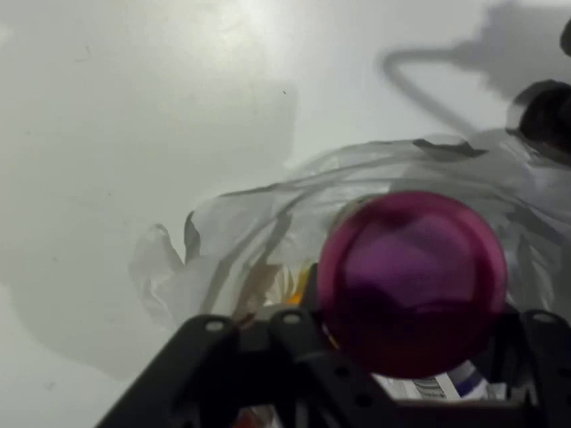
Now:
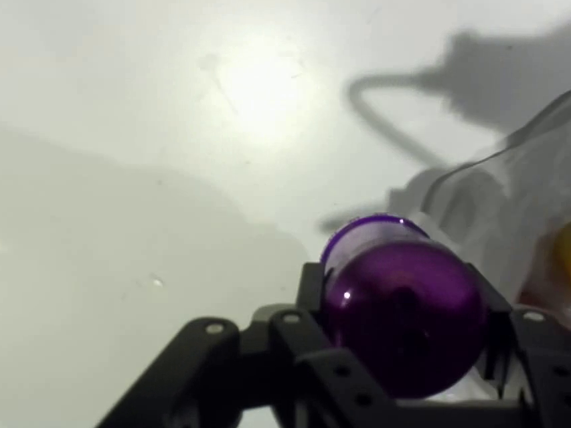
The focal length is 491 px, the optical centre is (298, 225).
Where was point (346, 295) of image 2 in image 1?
moved
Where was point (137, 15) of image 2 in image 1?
out of view
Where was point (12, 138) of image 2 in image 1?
out of view
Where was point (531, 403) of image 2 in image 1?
on the gripper
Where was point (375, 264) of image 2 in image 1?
moved
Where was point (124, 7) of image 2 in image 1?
out of view
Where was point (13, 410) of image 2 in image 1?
out of view
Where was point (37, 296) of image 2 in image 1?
out of view
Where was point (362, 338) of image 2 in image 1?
moved
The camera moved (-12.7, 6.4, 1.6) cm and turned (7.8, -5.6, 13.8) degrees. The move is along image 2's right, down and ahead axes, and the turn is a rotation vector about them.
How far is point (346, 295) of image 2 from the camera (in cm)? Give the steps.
In image 1: it moved, so can't triangulate
Depth by eye ≈ 13.8 cm
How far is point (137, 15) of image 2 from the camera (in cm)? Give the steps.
In image 1: out of view, so can't triangulate
Depth by eye ≈ 32.0 cm
